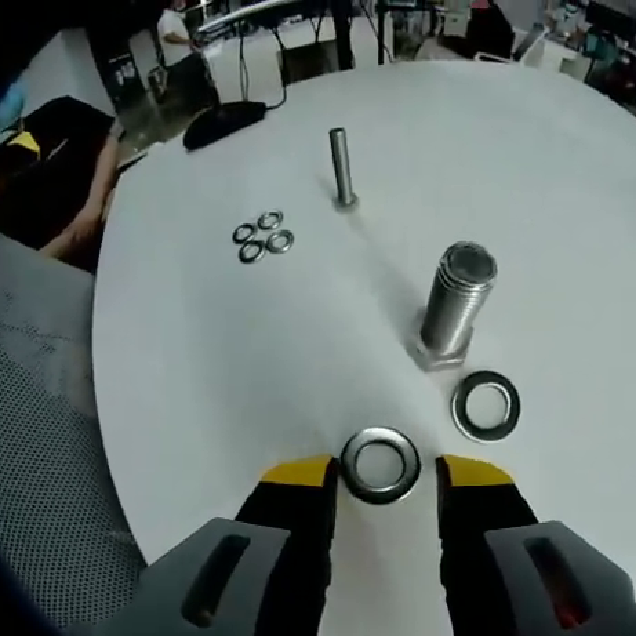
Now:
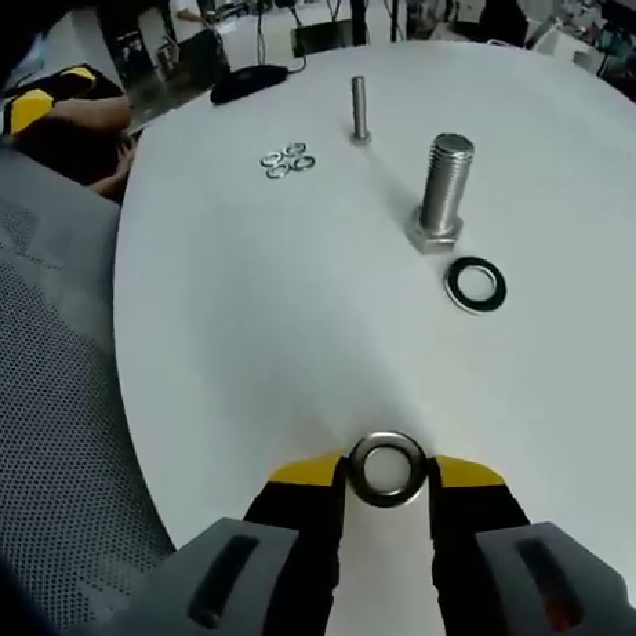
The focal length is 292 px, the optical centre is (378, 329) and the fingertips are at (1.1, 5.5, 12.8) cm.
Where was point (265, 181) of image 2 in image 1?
[238, 264]
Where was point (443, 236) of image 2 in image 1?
[451, 356]
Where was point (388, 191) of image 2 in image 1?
[381, 275]
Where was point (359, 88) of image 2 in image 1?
[339, 145]
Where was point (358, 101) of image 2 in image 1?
[339, 161]
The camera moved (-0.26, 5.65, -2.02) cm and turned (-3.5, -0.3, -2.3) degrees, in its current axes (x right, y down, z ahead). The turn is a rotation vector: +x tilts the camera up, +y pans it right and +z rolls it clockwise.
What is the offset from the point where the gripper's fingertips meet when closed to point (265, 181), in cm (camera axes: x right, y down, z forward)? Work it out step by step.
Match in image 1: (238, 264)
Lens distortion: too large to triangulate
Depth by eye ~ 18.8 cm
Right of the camera ~ -8.5 cm
Down from the camera ~ -11.2 cm
From the fingertips = (right, down, depth) - fingertips = (-8.5, -11.2, 18.8) - (1.1, 5.5, 12.8) = (-9.6, -16.7, 6.0) cm
Is that point where the fingertips would close? no
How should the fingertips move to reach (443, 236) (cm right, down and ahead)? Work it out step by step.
Match in image 1: (451, 356)
Lens distortion: small
With the camera's turn undone = (451, 356) rotated by (3.5, 0.3, 2.3) degrees = (452, 341)
Disparity in y = 341 - 236 = 105 px
Pixels from centre = 341 - 329 = 12 px
Depth = (focal length * move down - pixels from centre * move ahead) / disparity = (292 * 5.65 - 12 * (-2.02)) / 105 = (1649.8 - (-24.24)) / 105 = 1674.04 / 105 = 15.9 cm
Right of the camera ~ 3.7 cm
Down from the camera ~ -5.4 cm
From the fingertips = (right, down, depth) - fingertips = (3.7, -5.4, 15.9) - (1.1, 5.5, 12.8) = (2.6, -10.9, 3.1) cm
Is that point where the fingertips would close? no
